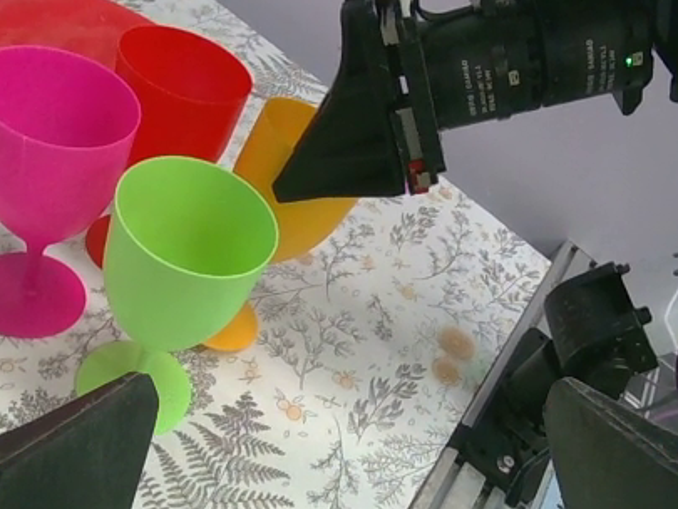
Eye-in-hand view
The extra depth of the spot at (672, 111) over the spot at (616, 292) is 229 mm.
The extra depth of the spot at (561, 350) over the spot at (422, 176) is 147 mm.
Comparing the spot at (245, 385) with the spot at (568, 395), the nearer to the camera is the spot at (568, 395).
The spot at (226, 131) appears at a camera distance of 427 mm.
